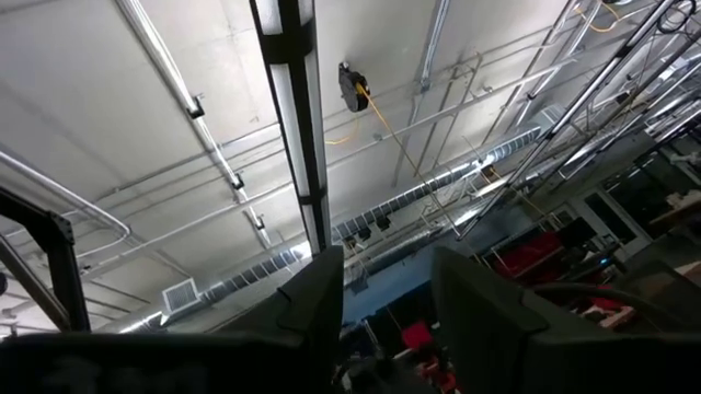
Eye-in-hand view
(1) Would point (215, 148) be farther from the viewpoint than point (676, 166)? Reply YES or NO.
Solution: NO.
(2) Would point (66, 148) be farther from the viewpoint than point (452, 219)? Reply YES or NO.
Solution: NO.
(3) Would point (574, 95) be farther from the viewpoint than point (254, 266)? Reply YES or NO.
Solution: YES.
(4) distance point (452, 219) and point (215, 148)
(Unit: meters) No need to be exact. Digits only.
Solution: 3.8
(5) Estimate how far from the lens point (242, 41) is. (Unit: meters) No need to be exact. Digits only.
Solution: 2.1
(6) Point (574, 95) and point (242, 41): distance? (Unit: meters) No need to be exact. Digits only.
Solution: 4.7
